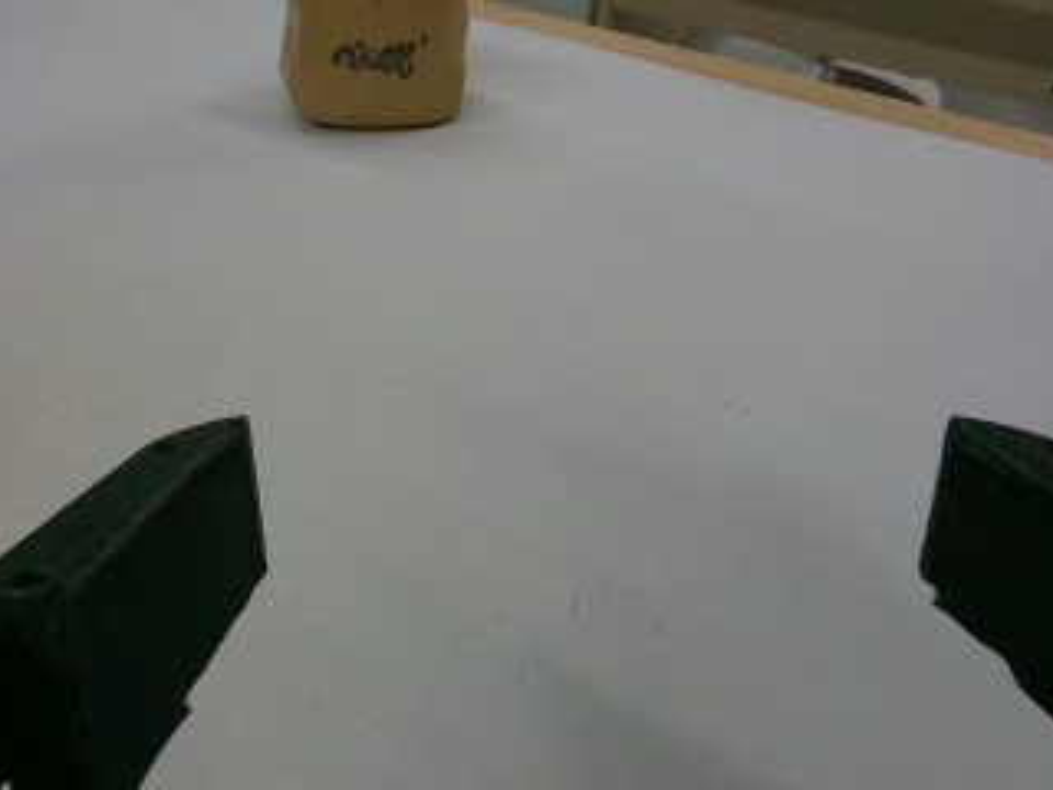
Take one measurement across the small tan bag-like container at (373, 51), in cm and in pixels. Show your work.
True size ≈ 7.5 cm
Edges: (281, 64), (462, 64)
Apparent size = 462 - 281 = 181 px
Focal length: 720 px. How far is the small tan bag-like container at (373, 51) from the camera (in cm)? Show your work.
Distance = focal length · true size / apparent size = 720 · 7.5 / 181 = 29.8 cm
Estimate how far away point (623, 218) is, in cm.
27.0
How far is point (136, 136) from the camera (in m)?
0.297
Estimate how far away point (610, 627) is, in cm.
15.2
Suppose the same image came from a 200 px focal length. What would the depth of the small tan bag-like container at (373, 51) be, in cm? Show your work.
Distance = focal length · true size / apparent size = 200 · 7.5 / 181 = 8.3 cm
